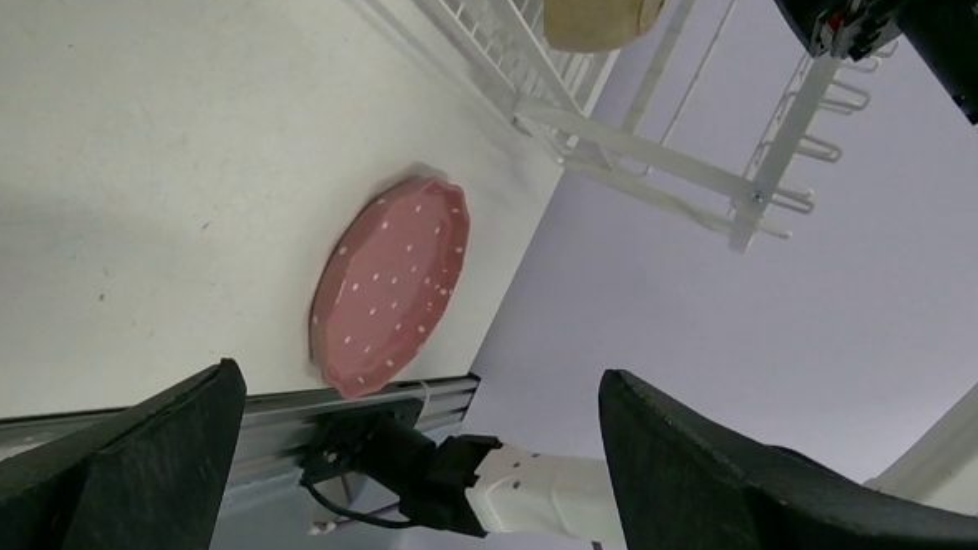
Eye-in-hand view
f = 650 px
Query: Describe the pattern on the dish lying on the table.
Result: White polka dots
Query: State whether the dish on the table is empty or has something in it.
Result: The dish is empty.
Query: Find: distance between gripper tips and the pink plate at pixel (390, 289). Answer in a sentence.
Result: From the end effector fingertips to the pink plate at pixel (390, 289) it is 15.6 in.
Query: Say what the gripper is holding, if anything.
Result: The gripper is not holding anything; its dark fingers are apart with nothing between them.
